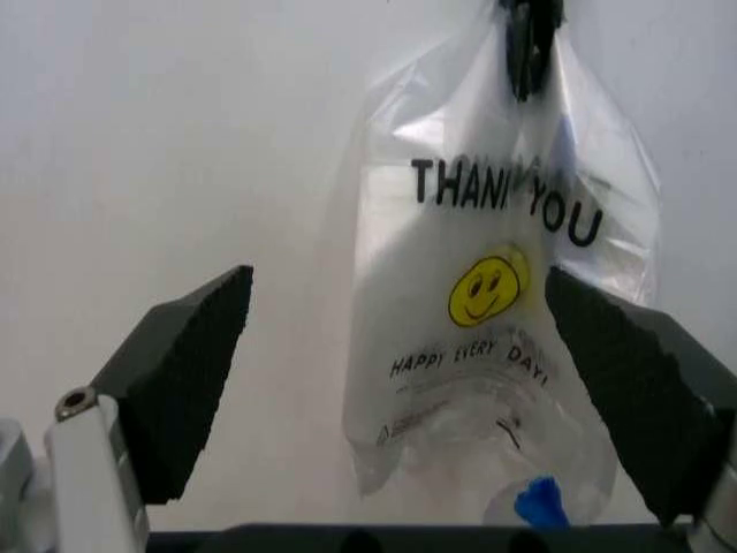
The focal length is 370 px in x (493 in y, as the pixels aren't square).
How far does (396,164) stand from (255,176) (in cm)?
14.4

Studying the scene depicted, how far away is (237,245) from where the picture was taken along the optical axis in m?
0.387

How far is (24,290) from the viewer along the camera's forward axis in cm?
37.6

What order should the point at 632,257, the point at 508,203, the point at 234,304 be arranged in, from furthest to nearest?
the point at 508,203
the point at 632,257
the point at 234,304

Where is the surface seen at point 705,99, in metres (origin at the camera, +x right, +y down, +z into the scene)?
(0.366, -0.148, 0.402)

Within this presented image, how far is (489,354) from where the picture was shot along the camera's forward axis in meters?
0.436

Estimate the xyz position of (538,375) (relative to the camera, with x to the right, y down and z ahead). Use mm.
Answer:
(188, 77, 409)

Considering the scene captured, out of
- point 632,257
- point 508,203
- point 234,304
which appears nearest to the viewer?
point 234,304

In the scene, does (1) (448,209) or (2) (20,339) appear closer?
(1) (448,209)

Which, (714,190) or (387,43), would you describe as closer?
(387,43)

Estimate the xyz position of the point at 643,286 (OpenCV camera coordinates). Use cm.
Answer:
(23.9, 0.3, 32.2)

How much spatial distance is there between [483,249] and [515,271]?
63 millimetres

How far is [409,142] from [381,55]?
77 millimetres

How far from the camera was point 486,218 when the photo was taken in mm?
362

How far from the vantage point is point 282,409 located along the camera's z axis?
45.0 cm

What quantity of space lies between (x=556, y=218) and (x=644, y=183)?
0.071m

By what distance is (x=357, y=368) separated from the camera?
0.334 m

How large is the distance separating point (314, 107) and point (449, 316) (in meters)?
0.201

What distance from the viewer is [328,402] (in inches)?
17.85

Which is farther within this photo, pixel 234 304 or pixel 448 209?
pixel 448 209

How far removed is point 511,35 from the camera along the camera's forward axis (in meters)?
0.326

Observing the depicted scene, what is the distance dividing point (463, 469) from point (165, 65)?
0.474m

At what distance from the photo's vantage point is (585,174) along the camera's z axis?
0.333m
